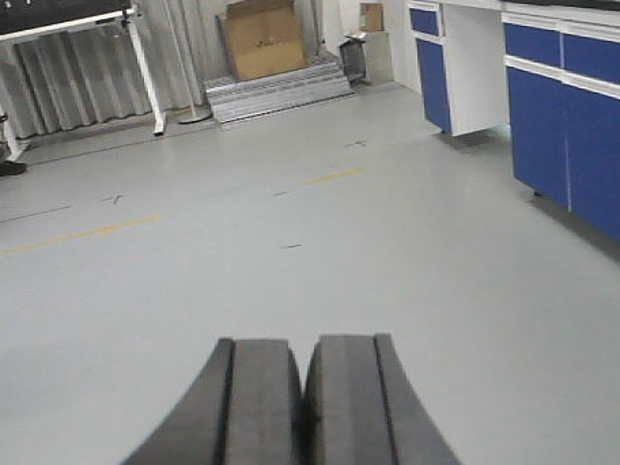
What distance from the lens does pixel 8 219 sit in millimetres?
3432

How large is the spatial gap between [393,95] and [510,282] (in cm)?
268.0

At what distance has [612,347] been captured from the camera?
63.82 inches

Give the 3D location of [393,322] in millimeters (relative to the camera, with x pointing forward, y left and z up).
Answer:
(1880, -232, -252)

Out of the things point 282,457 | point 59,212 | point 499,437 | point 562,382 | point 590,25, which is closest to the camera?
point 282,457

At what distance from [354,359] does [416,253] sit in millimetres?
2173

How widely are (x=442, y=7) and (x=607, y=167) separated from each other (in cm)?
127.2

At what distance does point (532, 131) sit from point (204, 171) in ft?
6.106

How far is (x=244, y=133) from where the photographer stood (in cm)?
421.4

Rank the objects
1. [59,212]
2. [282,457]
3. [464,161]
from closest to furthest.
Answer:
[282,457] < [464,161] < [59,212]

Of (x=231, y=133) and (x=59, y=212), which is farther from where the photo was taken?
(x=231, y=133)

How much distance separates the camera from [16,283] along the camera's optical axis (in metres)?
2.649

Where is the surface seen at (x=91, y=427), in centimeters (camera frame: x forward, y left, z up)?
(169.6, 54.5, -48.7)

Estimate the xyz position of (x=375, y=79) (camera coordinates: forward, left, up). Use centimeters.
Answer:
(486.4, -48.0, 111.5)

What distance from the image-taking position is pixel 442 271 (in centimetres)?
211.3

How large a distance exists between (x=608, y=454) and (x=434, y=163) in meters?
1.884

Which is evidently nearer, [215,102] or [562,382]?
[562,382]

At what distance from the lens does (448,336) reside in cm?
177.9

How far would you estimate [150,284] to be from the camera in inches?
94.35

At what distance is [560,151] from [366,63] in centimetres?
289.4

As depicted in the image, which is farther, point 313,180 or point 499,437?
point 313,180

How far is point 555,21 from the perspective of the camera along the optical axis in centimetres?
192.6

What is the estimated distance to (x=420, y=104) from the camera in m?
4.124
